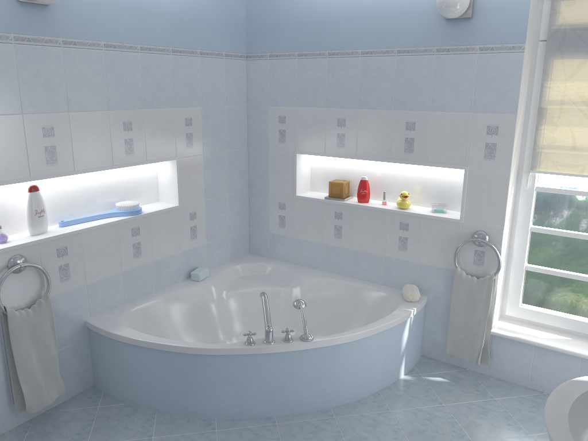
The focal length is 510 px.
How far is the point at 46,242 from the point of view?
9.08 feet

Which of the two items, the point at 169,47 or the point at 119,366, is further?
the point at 169,47

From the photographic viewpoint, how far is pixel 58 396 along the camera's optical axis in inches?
114

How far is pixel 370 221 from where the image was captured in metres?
3.57

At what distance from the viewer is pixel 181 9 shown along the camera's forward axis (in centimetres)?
330

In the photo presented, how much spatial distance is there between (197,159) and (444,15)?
185 centimetres

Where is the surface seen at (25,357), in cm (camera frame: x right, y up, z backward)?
(-142, -72, -269)

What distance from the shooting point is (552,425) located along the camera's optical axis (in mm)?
1509

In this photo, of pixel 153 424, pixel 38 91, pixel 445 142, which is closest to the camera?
pixel 38 91

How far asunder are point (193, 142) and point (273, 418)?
1.89m

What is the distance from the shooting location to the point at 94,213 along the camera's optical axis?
3.21 meters

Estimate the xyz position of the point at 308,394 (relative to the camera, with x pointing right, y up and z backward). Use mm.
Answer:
(83, -989, -2899)

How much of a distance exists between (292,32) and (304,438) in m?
2.65

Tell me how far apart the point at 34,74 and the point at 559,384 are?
3421 mm

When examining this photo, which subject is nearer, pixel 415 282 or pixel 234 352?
pixel 234 352

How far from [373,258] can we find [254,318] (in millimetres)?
974

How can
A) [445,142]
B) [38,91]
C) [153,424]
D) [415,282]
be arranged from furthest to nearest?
1. [415,282]
2. [445,142]
3. [153,424]
4. [38,91]

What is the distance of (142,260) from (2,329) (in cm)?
92

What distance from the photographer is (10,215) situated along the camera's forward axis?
277 cm

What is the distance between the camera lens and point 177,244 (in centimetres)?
358

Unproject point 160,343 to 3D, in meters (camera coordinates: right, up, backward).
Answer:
(-0.73, -0.67, -2.79)

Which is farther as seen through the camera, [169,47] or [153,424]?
[169,47]

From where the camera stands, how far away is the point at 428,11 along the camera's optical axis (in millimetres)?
3053
